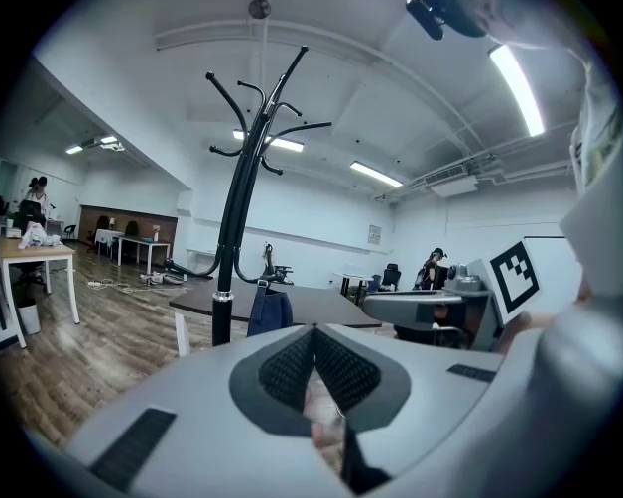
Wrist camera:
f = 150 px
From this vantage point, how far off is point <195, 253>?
The scene depth at point <195, 253> is 323 cm.
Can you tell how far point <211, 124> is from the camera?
The estimated depth of point <211, 124> from the camera is 218 cm.
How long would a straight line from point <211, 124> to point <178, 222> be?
Point <211, 124> and point <178, 222> sit about 246 cm from each other.
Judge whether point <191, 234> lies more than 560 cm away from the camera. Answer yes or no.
No
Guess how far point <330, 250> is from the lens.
From where the picture was taken, point <330, 250> is about 383 cm away.
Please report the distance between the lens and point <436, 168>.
The distance between the lens and point <436, 168> is 257 cm.
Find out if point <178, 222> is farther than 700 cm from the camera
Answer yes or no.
No
